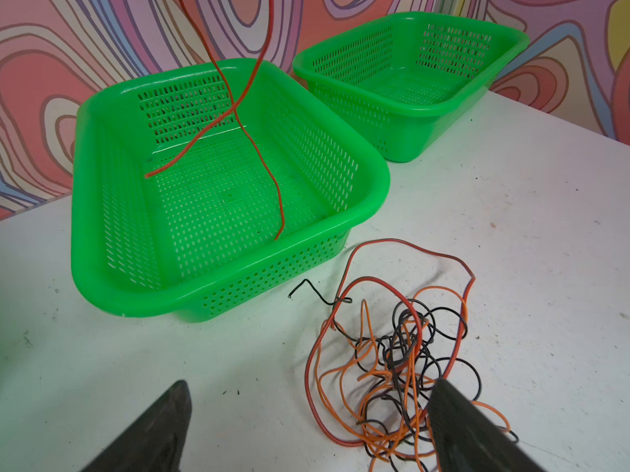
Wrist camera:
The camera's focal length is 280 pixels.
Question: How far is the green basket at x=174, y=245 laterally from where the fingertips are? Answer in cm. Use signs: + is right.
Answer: -16.0

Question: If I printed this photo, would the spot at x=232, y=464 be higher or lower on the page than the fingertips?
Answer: lower

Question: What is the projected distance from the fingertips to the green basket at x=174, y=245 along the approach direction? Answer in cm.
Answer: 22.8

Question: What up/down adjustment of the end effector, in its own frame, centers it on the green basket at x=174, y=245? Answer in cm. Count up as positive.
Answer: -6.5

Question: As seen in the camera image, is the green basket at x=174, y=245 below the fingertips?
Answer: no

